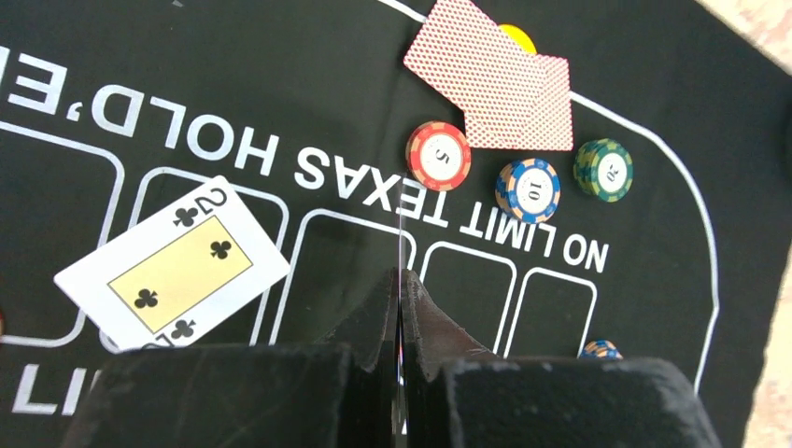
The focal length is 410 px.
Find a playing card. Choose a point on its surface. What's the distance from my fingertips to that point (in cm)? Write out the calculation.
Where the fingertips would meet: at (398, 301), depth ~ 14.8 cm
Playing card: at (172, 277), depth ~ 20.2 cm
Forward = object depth - fingertip depth = 20.2 - 14.8 = 5.4 cm
Right of the fingertips ~ -11.4 cm
Down from the fingertips ~ -0.2 cm
Total distance = sqrt(forward**2 + right**2 + down**2) = sqrt(5.4**2 + (-11.4)**2 + (-0.2)**2) = 12.6 cm
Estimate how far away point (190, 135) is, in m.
0.200
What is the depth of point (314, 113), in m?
0.221
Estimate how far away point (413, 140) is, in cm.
23.2
